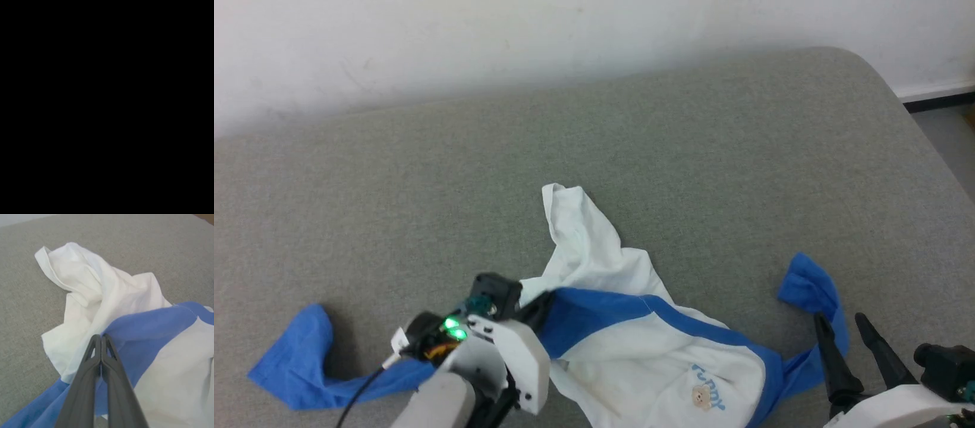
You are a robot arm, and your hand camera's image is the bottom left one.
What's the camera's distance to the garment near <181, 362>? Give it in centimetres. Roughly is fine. Around 16 cm
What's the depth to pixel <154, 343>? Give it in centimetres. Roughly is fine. Around 14 cm
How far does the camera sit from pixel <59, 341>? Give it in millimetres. Around 152 mm
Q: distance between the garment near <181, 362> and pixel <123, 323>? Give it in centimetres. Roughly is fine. Around 8 cm
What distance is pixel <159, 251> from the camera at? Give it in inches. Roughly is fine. Around 11 in
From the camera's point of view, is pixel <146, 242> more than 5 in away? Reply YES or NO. YES
